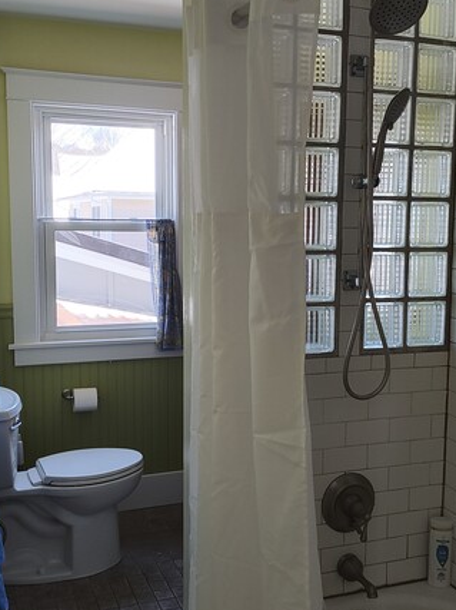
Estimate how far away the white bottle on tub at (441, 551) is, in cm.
233.8
